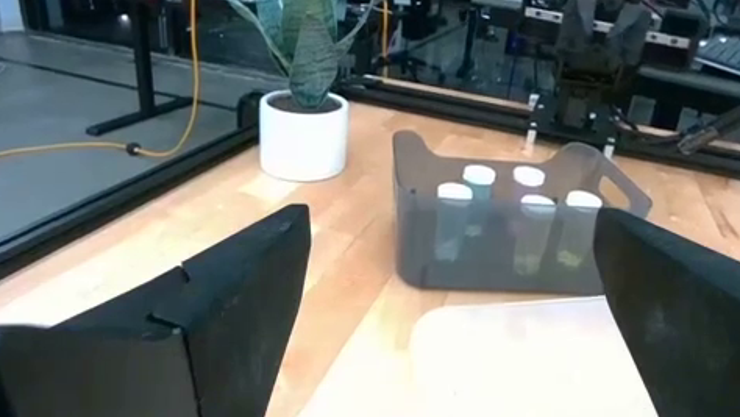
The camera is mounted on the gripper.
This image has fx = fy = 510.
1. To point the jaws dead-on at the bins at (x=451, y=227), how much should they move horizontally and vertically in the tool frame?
Right: 1 inch; down: 5 inches.
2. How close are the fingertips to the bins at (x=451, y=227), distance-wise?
10 inches.
